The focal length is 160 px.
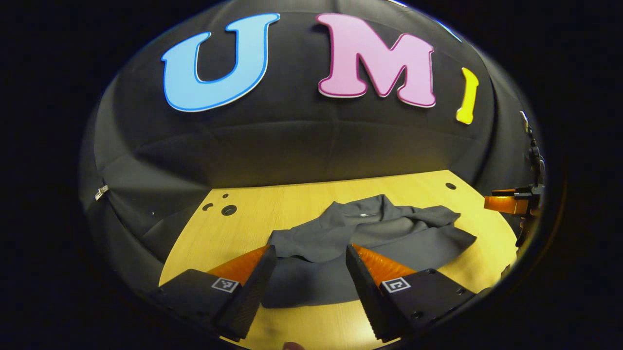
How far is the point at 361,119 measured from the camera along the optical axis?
366mm

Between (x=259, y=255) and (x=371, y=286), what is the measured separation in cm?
10.2

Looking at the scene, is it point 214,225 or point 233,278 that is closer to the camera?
point 233,278

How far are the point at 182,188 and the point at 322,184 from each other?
54.4 centimetres

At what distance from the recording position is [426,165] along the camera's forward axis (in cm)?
50.3

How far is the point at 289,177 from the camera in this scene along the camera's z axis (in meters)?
0.50

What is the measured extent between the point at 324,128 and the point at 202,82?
1.153ft

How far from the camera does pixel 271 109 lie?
0.33 m

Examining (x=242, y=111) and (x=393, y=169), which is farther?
(x=393, y=169)

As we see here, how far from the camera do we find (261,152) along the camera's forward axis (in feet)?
1.36

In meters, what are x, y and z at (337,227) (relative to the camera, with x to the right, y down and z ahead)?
(0.061, 0.129, 0.339)

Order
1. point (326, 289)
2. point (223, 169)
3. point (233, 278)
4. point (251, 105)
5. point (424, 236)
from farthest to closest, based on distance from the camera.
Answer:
1. point (223, 169)
2. point (251, 105)
3. point (424, 236)
4. point (326, 289)
5. point (233, 278)

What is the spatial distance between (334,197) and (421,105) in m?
0.42

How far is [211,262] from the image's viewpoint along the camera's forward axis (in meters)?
0.25

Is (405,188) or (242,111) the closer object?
(242,111)

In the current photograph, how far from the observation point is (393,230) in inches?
11.99

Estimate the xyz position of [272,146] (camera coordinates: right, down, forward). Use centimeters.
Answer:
(-10.3, -9.9, 40.6)

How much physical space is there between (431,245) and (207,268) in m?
0.49

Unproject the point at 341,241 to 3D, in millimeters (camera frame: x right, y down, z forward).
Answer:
(68, 154, 304)

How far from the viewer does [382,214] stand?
0.37m

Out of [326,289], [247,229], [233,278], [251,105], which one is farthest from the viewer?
[247,229]

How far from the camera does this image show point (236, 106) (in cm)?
30.8

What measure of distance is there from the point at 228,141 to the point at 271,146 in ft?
0.41
